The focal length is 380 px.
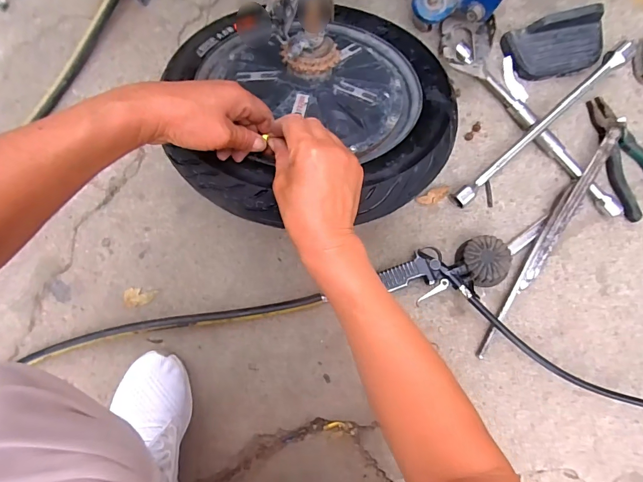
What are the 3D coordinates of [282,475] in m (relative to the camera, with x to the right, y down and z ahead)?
(-0.059, 0.346, 0.563)

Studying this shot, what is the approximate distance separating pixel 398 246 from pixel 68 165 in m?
0.439

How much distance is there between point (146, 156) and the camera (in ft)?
1.834

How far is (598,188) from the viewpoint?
1.961 ft

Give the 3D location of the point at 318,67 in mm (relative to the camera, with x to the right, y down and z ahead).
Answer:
(-4, -185, 400)

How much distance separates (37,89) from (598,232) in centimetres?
87.4

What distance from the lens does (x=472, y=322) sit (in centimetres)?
58.1

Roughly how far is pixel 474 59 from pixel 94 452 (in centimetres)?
63.0

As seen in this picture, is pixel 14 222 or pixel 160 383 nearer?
pixel 14 222

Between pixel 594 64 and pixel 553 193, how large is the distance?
20.2cm

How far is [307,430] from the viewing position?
57.1cm

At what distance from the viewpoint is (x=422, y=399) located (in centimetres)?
31.1

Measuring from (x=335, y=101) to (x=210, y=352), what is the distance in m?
0.386

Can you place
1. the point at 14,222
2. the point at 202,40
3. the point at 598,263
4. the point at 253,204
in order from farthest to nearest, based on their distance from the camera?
the point at 598,263 > the point at 202,40 > the point at 253,204 > the point at 14,222

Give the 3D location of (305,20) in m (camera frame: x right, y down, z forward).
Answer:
(-0.017, -0.221, 0.376)

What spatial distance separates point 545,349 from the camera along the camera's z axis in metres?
0.593

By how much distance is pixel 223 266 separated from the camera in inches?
22.24

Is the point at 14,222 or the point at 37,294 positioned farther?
the point at 37,294

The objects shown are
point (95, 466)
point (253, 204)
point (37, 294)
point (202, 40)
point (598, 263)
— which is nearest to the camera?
point (95, 466)

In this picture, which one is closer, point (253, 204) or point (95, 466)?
point (95, 466)

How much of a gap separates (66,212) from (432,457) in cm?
55.9

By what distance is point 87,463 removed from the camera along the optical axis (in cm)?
20.5

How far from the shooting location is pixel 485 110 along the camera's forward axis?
592 mm
